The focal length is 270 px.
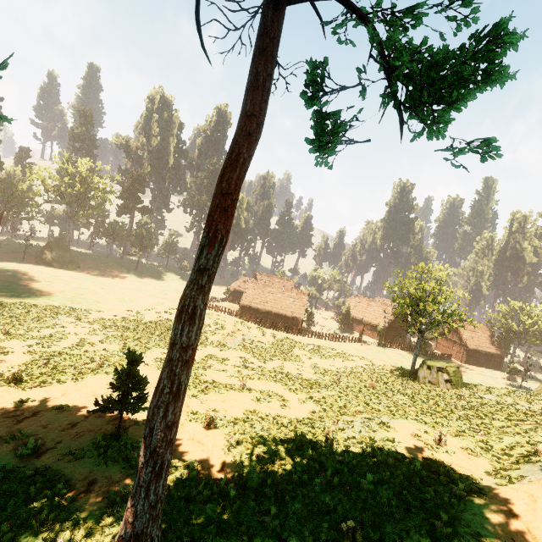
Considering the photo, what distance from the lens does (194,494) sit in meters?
8.40

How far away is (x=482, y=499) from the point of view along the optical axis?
29.5ft

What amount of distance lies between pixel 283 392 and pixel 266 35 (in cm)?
1935

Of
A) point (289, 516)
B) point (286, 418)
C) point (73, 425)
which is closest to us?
point (289, 516)

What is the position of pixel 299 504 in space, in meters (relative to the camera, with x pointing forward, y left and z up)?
(8.66, -0.91, -7.45)

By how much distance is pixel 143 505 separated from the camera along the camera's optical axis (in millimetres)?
5949

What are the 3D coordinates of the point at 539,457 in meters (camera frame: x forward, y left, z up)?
(10.81, -10.69, -7.45)

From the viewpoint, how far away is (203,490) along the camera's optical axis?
28.6 feet

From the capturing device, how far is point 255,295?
53156mm

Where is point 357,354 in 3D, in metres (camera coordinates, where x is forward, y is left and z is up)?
(37.12, -11.89, -11.43)

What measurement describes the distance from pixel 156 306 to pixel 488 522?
3674 cm

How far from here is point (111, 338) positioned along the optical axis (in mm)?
24391

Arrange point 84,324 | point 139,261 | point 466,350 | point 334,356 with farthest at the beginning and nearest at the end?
1. point 139,261
2. point 466,350
3. point 334,356
4. point 84,324

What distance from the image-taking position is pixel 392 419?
1540 centimetres

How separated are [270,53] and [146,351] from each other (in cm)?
2313

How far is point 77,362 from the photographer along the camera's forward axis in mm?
18469

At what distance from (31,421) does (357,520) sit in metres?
13.2

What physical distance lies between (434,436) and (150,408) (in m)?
14.3

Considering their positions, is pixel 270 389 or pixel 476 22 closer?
pixel 476 22

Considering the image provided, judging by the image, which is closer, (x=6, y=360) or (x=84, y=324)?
(x=6, y=360)

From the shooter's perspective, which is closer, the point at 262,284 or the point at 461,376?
the point at 461,376

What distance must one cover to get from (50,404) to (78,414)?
1.78 m

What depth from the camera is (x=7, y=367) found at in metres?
16.1
